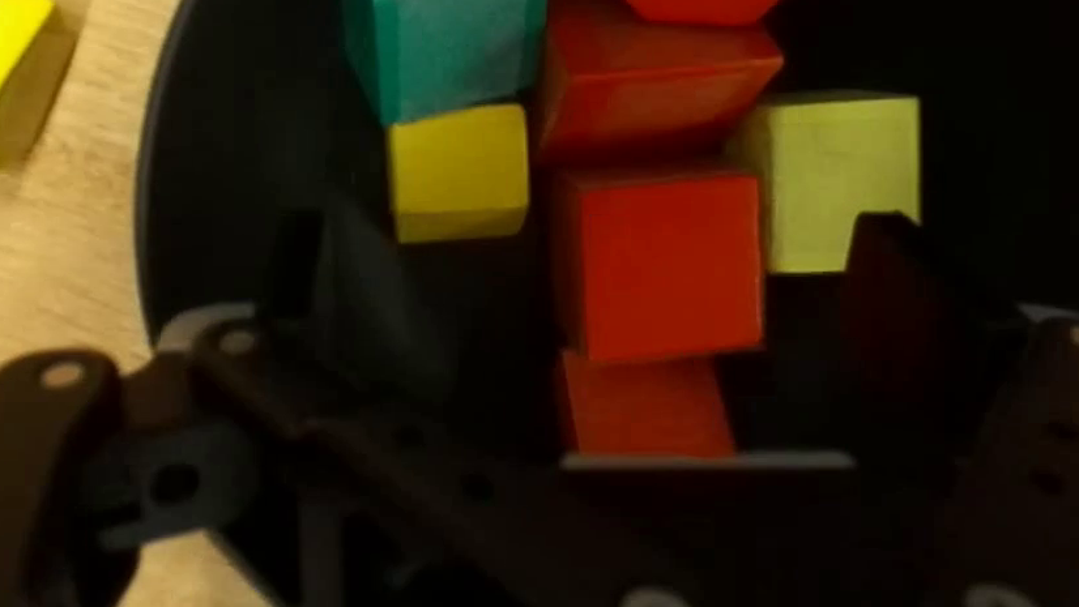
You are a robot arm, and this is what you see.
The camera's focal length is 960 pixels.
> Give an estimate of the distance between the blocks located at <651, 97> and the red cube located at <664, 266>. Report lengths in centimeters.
around 3 centimeters
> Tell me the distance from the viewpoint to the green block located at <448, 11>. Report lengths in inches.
around 7 inches
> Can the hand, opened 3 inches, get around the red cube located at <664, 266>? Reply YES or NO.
YES
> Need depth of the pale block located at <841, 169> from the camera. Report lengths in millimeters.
around 184 millimeters
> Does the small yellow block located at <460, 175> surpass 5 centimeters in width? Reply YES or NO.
NO
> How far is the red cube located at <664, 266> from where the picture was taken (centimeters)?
around 18 centimeters
